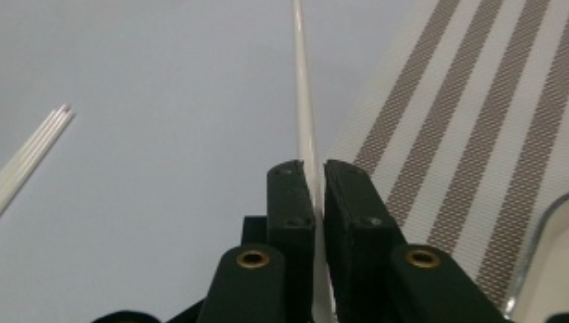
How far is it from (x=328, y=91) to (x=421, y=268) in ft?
0.553

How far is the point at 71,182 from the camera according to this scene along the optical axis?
0.770 ft

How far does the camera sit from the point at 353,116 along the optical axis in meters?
0.215

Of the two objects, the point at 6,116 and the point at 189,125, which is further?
the point at 6,116

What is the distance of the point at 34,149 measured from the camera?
25.1cm

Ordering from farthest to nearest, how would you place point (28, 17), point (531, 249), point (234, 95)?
point (28, 17) → point (234, 95) → point (531, 249)

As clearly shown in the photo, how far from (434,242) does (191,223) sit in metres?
0.115

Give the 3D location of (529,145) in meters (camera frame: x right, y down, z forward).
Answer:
(0.112, -0.007, 0.184)

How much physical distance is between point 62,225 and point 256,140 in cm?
11.8

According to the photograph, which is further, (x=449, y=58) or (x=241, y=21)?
(x=241, y=21)

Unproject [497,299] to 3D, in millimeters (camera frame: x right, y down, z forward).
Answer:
(82, 53, 154)

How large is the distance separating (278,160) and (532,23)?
6.18 inches

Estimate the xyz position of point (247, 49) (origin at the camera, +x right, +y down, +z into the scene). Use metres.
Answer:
(-0.024, -0.072, 0.261)

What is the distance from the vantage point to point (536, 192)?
0.173 m

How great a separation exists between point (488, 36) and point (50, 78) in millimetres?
291

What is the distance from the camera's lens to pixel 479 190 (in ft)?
0.585

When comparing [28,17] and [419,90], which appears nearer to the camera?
[419,90]

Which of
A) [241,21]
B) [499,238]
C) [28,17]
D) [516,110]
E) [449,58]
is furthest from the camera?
[28,17]

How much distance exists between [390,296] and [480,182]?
0.421 feet

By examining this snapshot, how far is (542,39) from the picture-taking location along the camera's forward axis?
0.213m

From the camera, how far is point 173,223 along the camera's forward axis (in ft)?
0.672

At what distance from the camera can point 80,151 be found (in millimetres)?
247

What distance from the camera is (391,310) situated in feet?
0.242
